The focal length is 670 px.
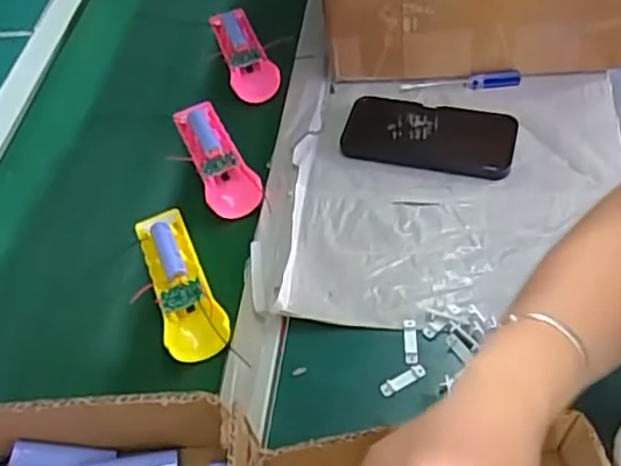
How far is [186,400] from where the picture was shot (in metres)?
0.408

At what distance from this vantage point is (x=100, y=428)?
0.443 metres

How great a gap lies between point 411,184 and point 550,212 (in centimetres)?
12.7

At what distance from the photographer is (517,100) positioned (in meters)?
0.665

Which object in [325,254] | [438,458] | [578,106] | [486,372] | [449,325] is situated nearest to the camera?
[438,458]

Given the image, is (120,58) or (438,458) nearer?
(438,458)

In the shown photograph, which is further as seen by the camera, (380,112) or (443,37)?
(380,112)

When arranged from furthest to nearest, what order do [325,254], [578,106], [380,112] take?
[380,112] → [578,106] → [325,254]

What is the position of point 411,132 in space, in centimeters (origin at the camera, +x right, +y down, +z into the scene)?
(11.6, -11.5, 76.3)

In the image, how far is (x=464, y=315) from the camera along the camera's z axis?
0.536 metres

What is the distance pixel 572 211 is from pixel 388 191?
0.166 m

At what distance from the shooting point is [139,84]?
699mm

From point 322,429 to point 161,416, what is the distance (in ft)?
0.453

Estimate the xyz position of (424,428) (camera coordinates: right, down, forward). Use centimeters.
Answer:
(5.6, 9.6, 32.8)

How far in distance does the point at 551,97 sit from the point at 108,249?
1.559ft

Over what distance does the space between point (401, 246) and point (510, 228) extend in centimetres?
9.8

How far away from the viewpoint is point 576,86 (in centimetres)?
67.2

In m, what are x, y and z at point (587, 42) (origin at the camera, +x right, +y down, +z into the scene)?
(0.265, -0.182, 0.630)

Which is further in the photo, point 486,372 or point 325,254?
point 325,254

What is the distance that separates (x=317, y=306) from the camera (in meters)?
0.556

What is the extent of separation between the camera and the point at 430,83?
68.6 centimetres

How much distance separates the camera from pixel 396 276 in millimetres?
570

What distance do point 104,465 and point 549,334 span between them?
0.967 feet
